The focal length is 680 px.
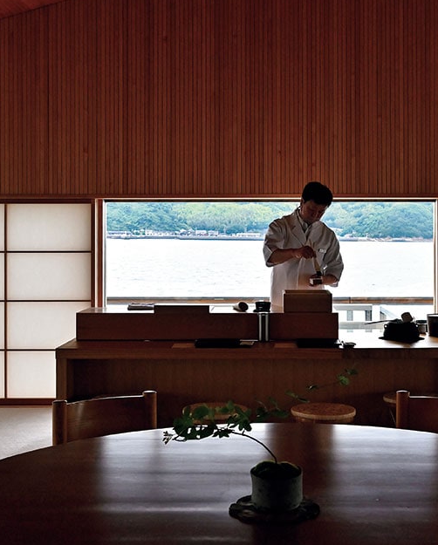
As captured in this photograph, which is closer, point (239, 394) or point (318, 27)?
point (239, 394)

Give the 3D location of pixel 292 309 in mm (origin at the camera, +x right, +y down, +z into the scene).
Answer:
(392, 194, 3565)

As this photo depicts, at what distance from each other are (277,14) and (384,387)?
3481 millimetres

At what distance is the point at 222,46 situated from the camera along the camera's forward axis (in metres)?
5.73

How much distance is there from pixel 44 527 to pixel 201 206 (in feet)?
29.1

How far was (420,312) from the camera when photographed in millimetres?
9430

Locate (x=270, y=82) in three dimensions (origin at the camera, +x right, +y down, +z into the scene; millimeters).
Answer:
(430, -1575, 5681)

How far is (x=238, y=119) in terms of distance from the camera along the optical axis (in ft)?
18.7

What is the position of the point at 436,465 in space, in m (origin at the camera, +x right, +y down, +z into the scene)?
(0.53, 0.47, 1.61)

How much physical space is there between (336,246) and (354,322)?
2457 millimetres

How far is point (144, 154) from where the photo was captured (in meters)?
5.75

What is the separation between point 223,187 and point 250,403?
2449mm

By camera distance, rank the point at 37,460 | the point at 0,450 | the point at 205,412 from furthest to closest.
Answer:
the point at 0,450, the point at 37,460, the point at 205,412

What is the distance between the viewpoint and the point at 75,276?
5.86 metres

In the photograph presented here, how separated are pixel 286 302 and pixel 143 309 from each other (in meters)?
0.78

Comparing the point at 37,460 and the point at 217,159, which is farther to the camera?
the point at 217,159

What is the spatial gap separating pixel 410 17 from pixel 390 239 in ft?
16.2

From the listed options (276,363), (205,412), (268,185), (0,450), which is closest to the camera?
(205,412)

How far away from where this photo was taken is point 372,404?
3646 mm

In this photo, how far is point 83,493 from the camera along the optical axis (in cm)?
147

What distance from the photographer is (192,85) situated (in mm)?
5739

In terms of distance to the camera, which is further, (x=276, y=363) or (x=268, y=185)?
(x=268, y=185)

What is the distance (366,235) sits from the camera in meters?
10.1
